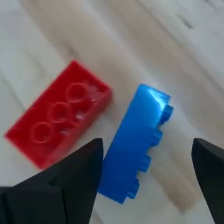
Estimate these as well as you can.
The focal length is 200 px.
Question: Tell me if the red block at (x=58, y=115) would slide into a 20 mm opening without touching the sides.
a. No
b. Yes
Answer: a

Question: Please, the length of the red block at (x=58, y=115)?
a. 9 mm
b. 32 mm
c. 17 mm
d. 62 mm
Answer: d

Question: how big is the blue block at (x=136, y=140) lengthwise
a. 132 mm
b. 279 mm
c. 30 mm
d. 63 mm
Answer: d

